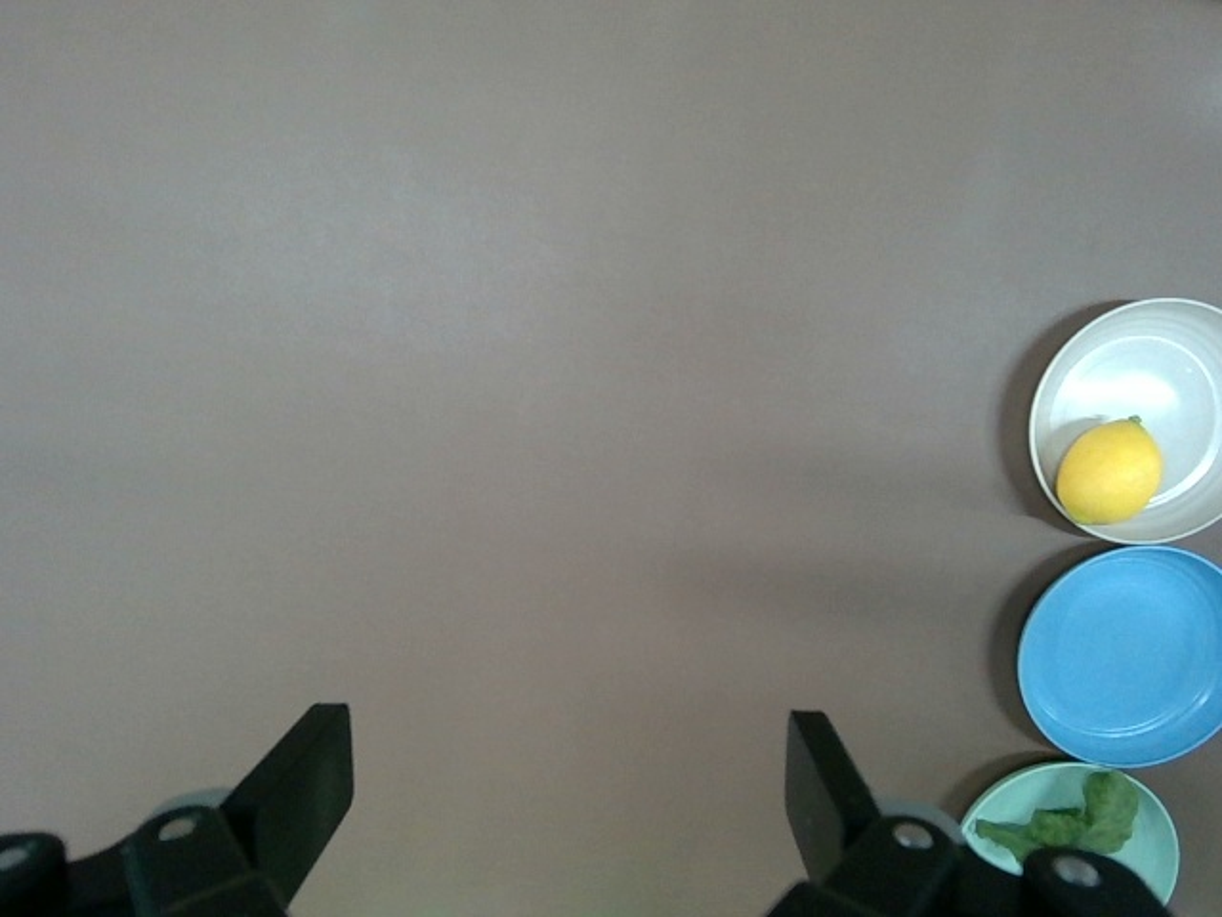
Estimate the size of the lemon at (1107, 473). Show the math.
Real span ≈ 7.5 cm
Edge pixels: (1086, 430), (1130, 517)
Span in the image = √((1130 - 1086)² + (517 - 430)²) = 97 px
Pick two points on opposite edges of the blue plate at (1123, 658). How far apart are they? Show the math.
Real span ≈ 19.3 cm
Edge pixels: (1118, 549), (1118, 767)
Span in the image = 767 - 549 = 218 px
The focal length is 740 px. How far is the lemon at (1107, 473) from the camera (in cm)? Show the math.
Depth = focal length × real span / span in the image = 740 × 7.5 / 97 = 57.2 cm
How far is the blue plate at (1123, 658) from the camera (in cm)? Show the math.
Depth = focal length × real span / span in the image = 740 × 19.3 / 218 = 65.5 cm
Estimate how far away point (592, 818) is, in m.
0.666
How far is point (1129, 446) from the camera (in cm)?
57.0
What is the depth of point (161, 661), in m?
0.649
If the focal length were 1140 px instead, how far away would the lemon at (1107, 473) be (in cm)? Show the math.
Depth = focal length × real span / span in the image = 1140 × 7.5 / 97 = 88.1 cm
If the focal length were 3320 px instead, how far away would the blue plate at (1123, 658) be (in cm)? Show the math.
Depth = focal length × real span / span in the image = 3320 × 19.3 / 218 = 293.9 cm
